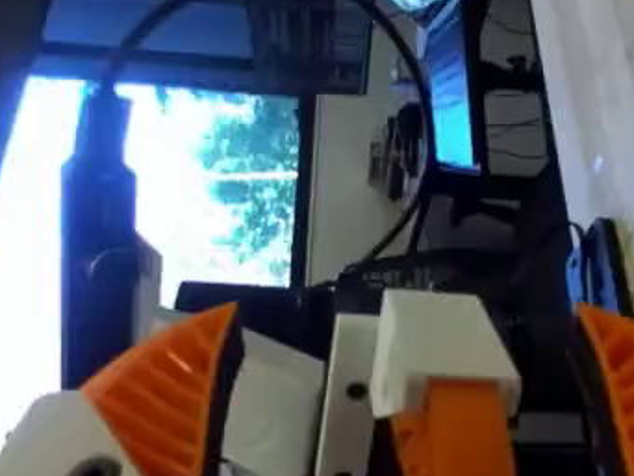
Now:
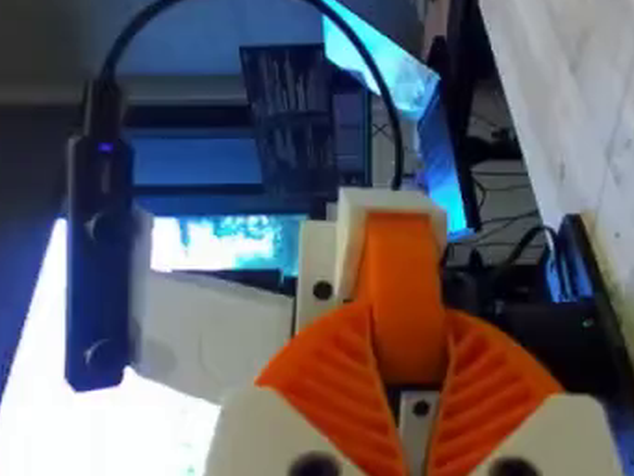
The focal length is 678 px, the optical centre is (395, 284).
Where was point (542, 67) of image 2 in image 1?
[590, 37]
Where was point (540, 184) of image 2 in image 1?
[570, 171]
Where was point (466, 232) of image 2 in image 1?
[470, 168]
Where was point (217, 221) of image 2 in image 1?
[199, 94]
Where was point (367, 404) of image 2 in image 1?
on the gripper
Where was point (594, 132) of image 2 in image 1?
out of view
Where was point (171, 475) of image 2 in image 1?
hidden
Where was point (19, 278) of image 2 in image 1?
out of view
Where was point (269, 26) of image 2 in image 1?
out of view
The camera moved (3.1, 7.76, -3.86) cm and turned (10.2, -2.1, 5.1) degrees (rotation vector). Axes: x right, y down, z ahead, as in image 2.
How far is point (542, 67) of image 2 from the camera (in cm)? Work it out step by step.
Same point in image 1: (590, 37)
Lens distortion: small
Without the rotation = (590, 37) rotated by (-10.2, 2.1, -5.1) degrees = (590, 148)
Shift in y = 148 - 67 = 81 px
Pixels from centre = 148 - 284 = -136 px
Depth = (focal length × move down - pixels from centre × move ahead) / shift = (678 × 7.76 - (-136) × (-3.86)) / 81 = (5261.28 - 524.96) / 81 = 4736.32 / 81 = 58.5 cm
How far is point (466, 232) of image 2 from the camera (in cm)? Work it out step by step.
Same point in image 1: (470, 168)
Lens distortion: small
Without the rotation = (470, 168) rotated by (-10.2, 2.1, -5.1) degrees = (489, 282)
Shift in y = 282 - 232 = 50 px
Pixels from centre = 282 - 284 = -2 px
Depth = (focal length × move down - pixels from centre × move ahead) / shift = (678 × 7.76 - (-2) × (-3.86)) / 50 = (5261.28 - 7.72) / 50 = 5253.56 / 50 = 105.1 cm
